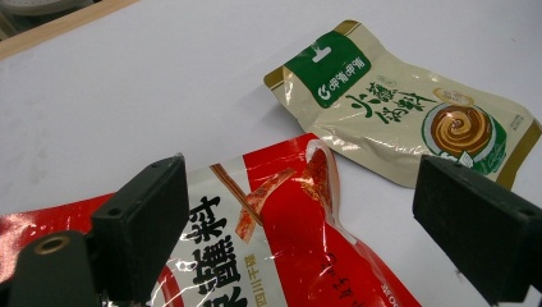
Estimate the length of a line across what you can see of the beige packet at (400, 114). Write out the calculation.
Real size ≈ 17.5 cm
Edge pixels: (291, 59), (515, 173)
Size in the image = √((515 − 291)² + (173 − 59)²) = 251 px
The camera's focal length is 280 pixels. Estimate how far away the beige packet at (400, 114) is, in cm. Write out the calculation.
Distance from the camera = focal length × real size ÷ size in the image = 280 × 17.5 ÷ 251 = 19.5 cm
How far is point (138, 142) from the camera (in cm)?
22.1
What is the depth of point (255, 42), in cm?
28.5
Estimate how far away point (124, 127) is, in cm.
23.2
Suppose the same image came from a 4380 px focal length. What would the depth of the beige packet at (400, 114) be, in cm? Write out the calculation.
Distance from the camera = focal length × real size ÷ size in the image = 4380 × 17.5 ÷ 251 = 305.4 cm
